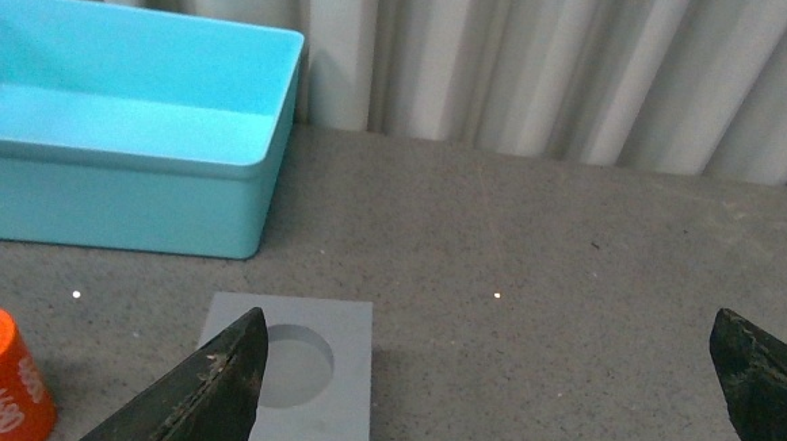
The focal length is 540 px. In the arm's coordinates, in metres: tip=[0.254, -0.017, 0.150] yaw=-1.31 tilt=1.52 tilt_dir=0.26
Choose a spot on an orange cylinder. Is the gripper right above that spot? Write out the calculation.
Orange cylinder: pixel (29, 414)
Spot straight below the gripper: below the picture
Offset right in the picture ≈ -0.193 m
Offset up in the picture ≈ 0.097 m
Picture right, in the arm's axes = (cos(yaw), sin(yaw)) = (cos(-1.31), sin(-1.31)) = (0.258, -0.966)
Picture up, in the arm's axes = (-sin(yaw), cos(yaw)) = (0.966, 0.258)
Move = offset right × picture right + offset up × picture up = -0.193 × (0.258, -0.966) + 0.097 × (0.966, 0.258) = (0.044, 0.211) m
Goal = tip + move = (0.254, -0.017) + (0.044, 0.211) = (0.298, 0.194) m
Distance to move = √(0.044² + 0.211²) = 0.216 m
Lined up (within 0.02 m)? 0.216 ≥ 0.02, so no
